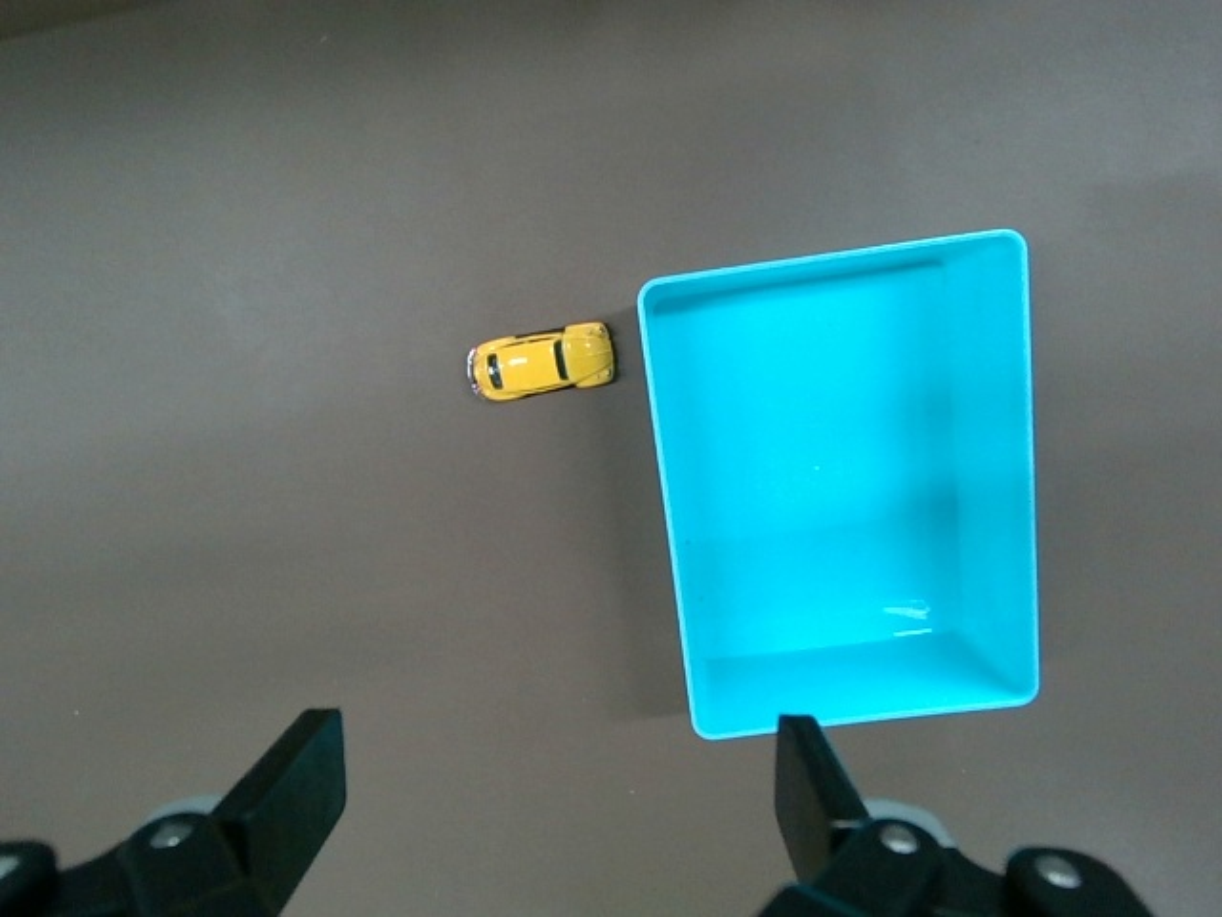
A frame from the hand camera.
(1) how long is the thing, the yellow beetle car
Report lengths in cm.
Solution: 11.0 cm.
(2) how wide would u say the yellow beetle car is
Report lengths in cm.
Solution: 4.4 cm.
(3) From this vantage point, how far off is the turquoise bin? Report lengths in cm.
Solution: 56.5 cm.
